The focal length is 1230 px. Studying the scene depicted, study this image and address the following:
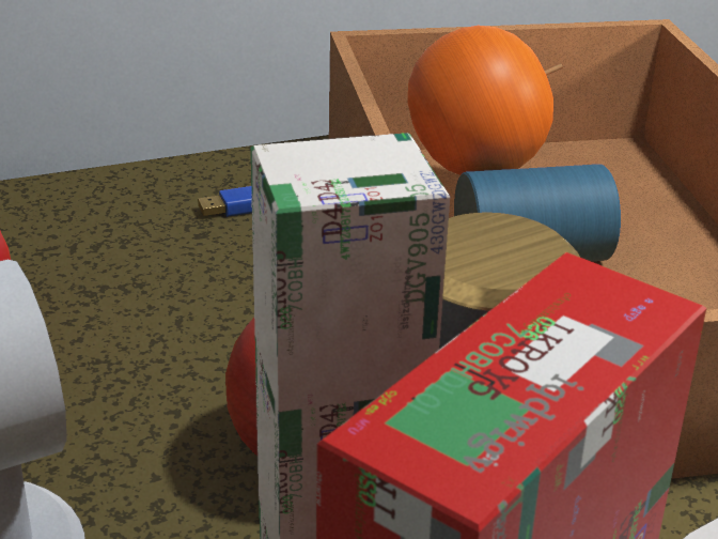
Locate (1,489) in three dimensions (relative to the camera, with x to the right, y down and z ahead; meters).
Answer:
(-0.106, 0.065, 0.368)

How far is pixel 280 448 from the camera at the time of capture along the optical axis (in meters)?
0.33

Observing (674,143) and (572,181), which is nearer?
(572,181)

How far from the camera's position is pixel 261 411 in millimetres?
356

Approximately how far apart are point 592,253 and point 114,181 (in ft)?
0.87

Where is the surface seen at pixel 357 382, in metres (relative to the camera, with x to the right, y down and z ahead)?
(0.000, 0.030, 0.323)

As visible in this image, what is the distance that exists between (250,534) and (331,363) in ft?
0.51

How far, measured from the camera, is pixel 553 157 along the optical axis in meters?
0.71

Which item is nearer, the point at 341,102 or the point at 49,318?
the point at 49,318

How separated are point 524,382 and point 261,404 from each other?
12.2 centimetres

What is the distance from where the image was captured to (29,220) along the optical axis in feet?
2.11

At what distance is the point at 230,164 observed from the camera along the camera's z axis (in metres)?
0.70

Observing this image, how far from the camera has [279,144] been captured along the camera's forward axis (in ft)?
1.05

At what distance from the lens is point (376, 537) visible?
0.766ft

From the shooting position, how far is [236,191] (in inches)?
25.76

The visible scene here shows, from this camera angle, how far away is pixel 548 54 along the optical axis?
70.1 cm

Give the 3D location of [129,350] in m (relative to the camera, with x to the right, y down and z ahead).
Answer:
(-0.102, 0.036, 0.547)

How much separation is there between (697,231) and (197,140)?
0.49 m

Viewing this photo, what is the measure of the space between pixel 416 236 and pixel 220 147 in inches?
28.94

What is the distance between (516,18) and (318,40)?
182mm
